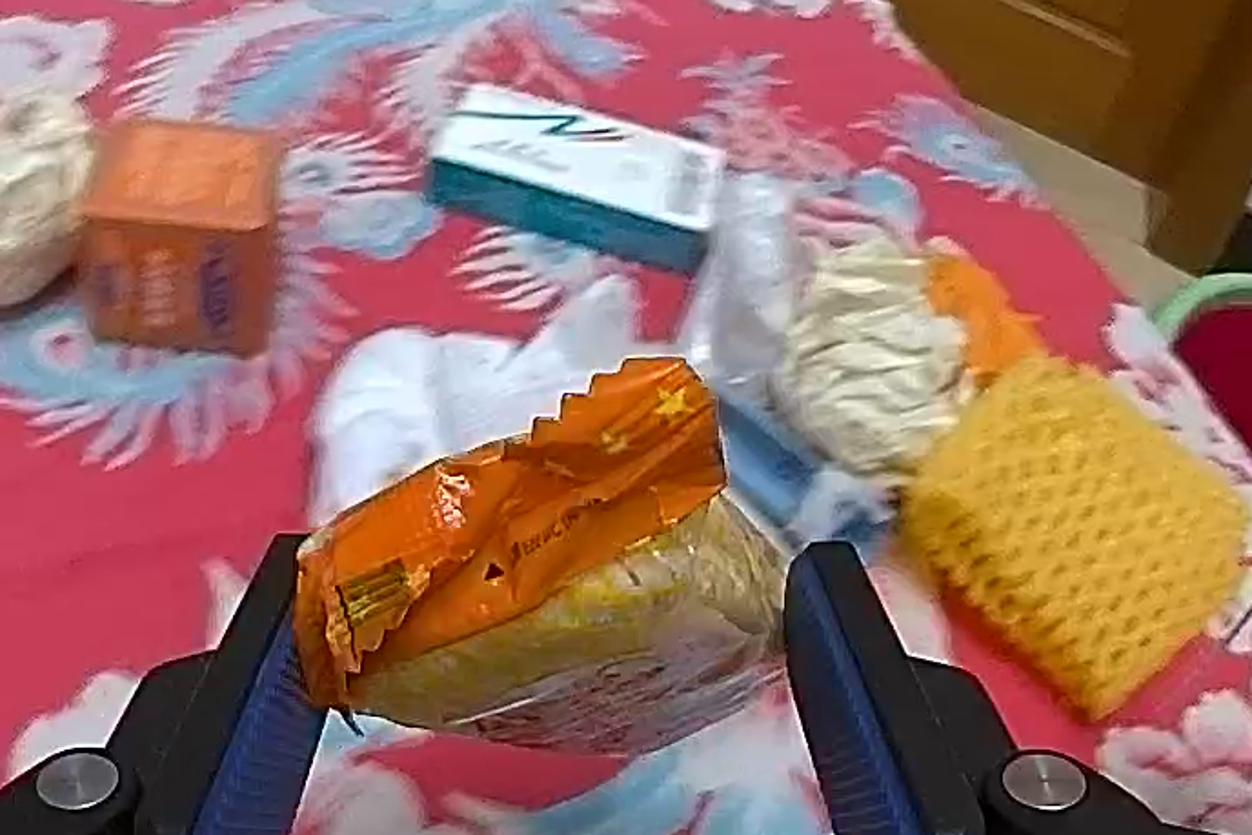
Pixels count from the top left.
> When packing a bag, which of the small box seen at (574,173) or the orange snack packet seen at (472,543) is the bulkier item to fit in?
The small box
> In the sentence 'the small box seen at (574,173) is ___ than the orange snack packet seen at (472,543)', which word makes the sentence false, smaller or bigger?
Smaller
